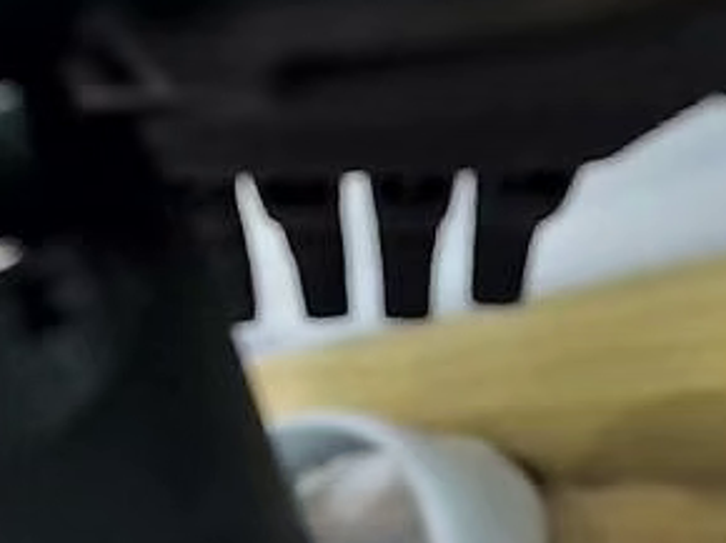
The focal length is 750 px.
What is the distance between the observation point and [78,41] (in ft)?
0.183

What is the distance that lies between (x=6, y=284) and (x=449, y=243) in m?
0.269

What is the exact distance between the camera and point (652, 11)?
0.179ft

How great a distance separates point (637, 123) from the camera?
2.76 inches

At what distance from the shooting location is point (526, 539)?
0.750 feet

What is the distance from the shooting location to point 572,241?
31.3 centimetres

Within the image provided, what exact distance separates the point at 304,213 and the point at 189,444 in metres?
0.058

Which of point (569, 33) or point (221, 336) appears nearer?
point (569, 33)

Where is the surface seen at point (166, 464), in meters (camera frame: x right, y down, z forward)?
(-0.018, 0.018, 0.070)

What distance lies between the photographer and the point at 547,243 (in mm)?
320

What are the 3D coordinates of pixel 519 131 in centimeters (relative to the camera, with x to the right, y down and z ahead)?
(1.4, -1.3, 7.0)

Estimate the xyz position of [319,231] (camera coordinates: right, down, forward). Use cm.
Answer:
(-0.7, -0.7, 12.9)

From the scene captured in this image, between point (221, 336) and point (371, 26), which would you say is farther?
point (221, 336)

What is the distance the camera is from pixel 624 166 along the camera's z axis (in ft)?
0.949

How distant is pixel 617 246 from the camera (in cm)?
30.0

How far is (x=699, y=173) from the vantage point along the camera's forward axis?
271 millimetres

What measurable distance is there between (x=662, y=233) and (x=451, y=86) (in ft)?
0.821

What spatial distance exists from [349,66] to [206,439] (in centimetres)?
3.8
